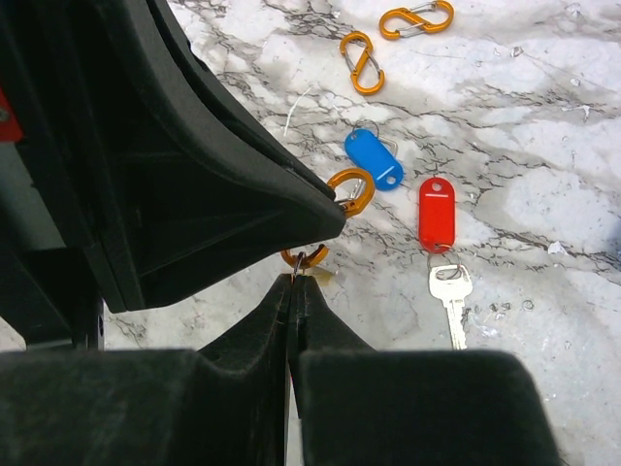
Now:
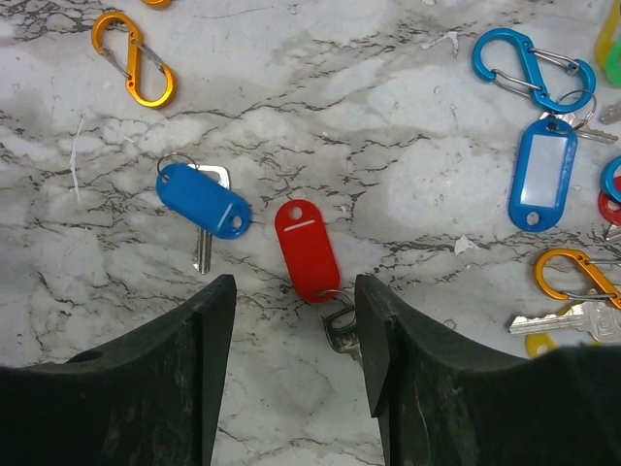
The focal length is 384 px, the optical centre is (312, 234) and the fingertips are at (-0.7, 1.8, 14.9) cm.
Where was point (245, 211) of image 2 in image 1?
[400, 175]
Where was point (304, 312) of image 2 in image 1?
[417, 259]
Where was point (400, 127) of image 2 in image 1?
[530, 154]
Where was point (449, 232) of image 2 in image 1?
[547, 235]
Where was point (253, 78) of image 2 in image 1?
[436, 95]
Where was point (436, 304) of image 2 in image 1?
[522, 285]
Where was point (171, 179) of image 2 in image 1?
[357, 138]
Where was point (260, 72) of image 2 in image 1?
[442, 93]
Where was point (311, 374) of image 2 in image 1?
[406, 307]
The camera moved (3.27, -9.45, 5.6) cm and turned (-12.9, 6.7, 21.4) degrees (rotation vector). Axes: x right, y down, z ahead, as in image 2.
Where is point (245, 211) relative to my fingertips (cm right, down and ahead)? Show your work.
Same point in image 1: (400, 175)
Lens distortion: small
With the camera's turn undone = (400, 175) rotated by (12.9, -6.7, -21.4) degrees = (314, 63)
Parallax in y = 63 − 211 = -148 px
Pixels from centre = 63 − 234 = -171 px
Depth = (focal length × move down − pixels from centre × move ahead) ÷ parallax = (384 × (-9.45) − (-171) × 5.6) ÷ (-148) = (-3628.8 − (-957.6)) ÷ (-148) = -2671.2 ÷ (-148) = 18.0 cm
Right of the camera = (x − centre x) × depth ÷ focal length = (245 − 312) × 18.0 ÷ 384 = -3.1 cm
Down from the camera = (y − centre y) × depth ÷ focal length = (211 − 234) × 18.0 ÷ 384 = -1.1 cm
Offset = (right, down, depth) − fingertips = (-3.1, -1.1, 18.0) − (-0.7, 1.8, 14.9) = (-2.4, -2.9, 3.1) cm
Would the fingertips close on that exact spot? no
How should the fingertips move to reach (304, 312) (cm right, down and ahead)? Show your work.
Same point in image 1: (417, 259)
Lens distortion: small
With the camera's turn undone = (417, 259) rotated by (12.9, -6.7, -21.4) degrees = (358, 142)
Parallax in y = 142 − 312 = -170 px
Pixels from centre = 142 − 234 = -92 px
Depth = (focal length × move down − pixels from centre × move ahead) ÷ parallax = (384 × (-9.45) − (-92) × 5.6) ÷ (-170) = (-3628.8 − (-515.2)) ÷ (-170) = -3113.6 ÷ (-170) = 18.3 cm
Right of the camera = (x − centre x) × depth ÷ focal length = (304 − 312) × 18.3 ÷ 384 = -0.4 cm
Down from the camera = (y − centre y) × depth ÷ focal length = (312 − 234) × 18.3 ÷ 384 = 3.7 cm
Offset = (right, down, depth) − fingertips = (-0.4, 3.7, 18.3) − (-0.7, 1.8, 14.9) = (0.3, 1.9, 3.4) cm
Would the fingertips close on that exact spot? no
